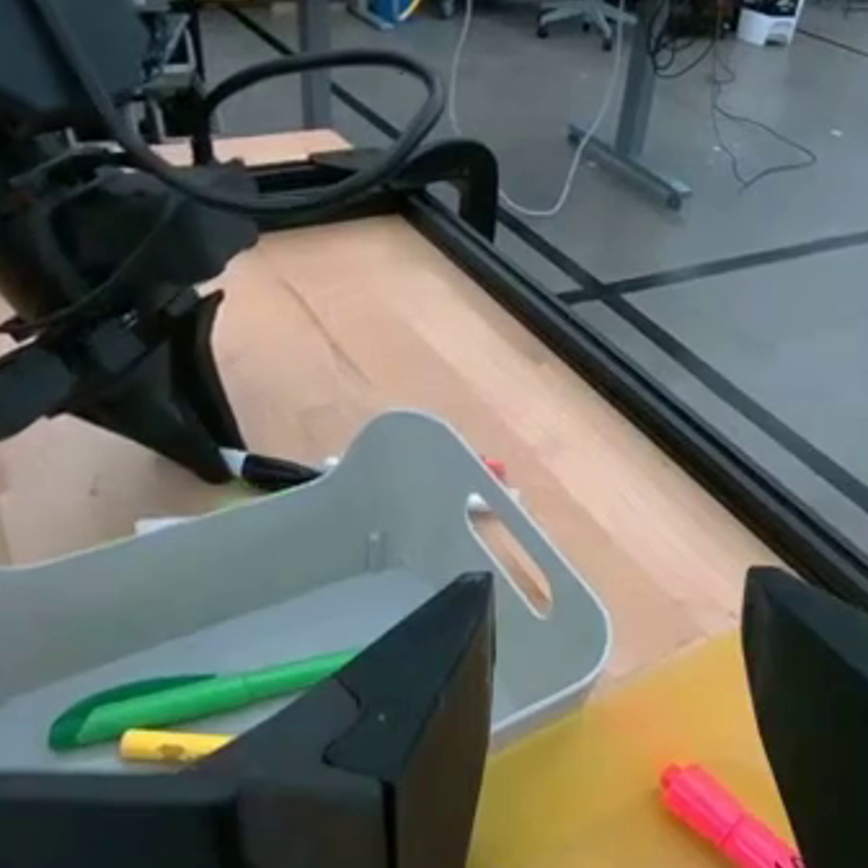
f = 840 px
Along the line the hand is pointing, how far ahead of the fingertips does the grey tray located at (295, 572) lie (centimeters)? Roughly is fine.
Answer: Something like 20 cm.
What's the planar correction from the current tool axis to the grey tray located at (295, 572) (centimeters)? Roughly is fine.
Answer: Shift 10 cm left and 10 cm down.
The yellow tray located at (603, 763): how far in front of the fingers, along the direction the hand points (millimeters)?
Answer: 115 mm in the pointing direction.
